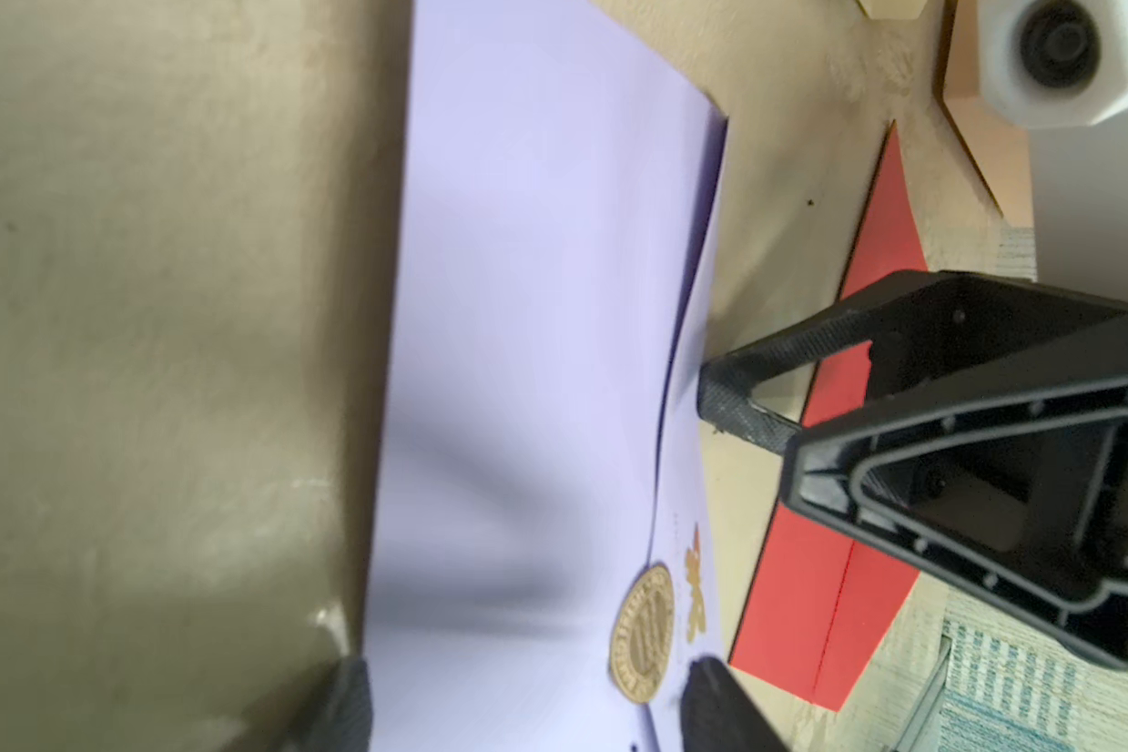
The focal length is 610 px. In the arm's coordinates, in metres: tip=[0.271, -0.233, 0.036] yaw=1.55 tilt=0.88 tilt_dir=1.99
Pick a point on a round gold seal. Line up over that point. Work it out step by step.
Round gold seal: pixel (644, 620)
Spot straight below the gripper: (455, 635)
Error right in the image: about 0.061 m
Error up in the image: about -0.024 m, after correcting for the viewing angle (in raw pixels, the point is above the landing spot)
Image right, in the arm's axes = (cos(yaw), sin(yaw)) = (cos(1.55), sin(1.55)) = (0.021, 1.000)
Image up, in the arm's axes = (-sin(yaw), cos(yaw)) = (-1.000, 0.021)
Move = error right * image right + error up * image up = 0.061 * (0.021, 1.000) + (-0.024) * (-1.000, 0.021) = (0.025, 0.060) m
Goal = tip + move = (0.271, -0.233) + (0.025, 0.060) = (0.296, -0.173) m
Length of the move = sqrt(0.025^2 + 0.060^2) = 0.065 m
Lined up before the move (within 0.02 m)? 0.065 >= 0.02, so no
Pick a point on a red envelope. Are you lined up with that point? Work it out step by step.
Red envelope: pixel (783, 643)
Spot straight below the gripper: (455, 635)
Error right in the image: about 0.165 m
Error up in the image: about -0.080 m
Image right, in the arm's axes = (cos(yaw), sin(yaw)) = (cos(1.55), sin(1.55)) = (0.021, 1.000)
Image up, in the arm's axes = (-sin(yaw), cos(yaw)) = (-1.000, 0.021)
Move = error right * image right + error up * image up = 0.165 * (0.021, 1.000) + (-0.080) * (-1.000, 0.021) = (0.083, 0.163) m
Goal = tip + move = (0.271, -0.233) + (0.083, 0.163) = (0.354, -0.070) m
Length of the move = sqrt(0.083^2 + 0.163^2) = 0.183 m
Lined up (within 0.02 m)? 0.183 >= 0.02, so no
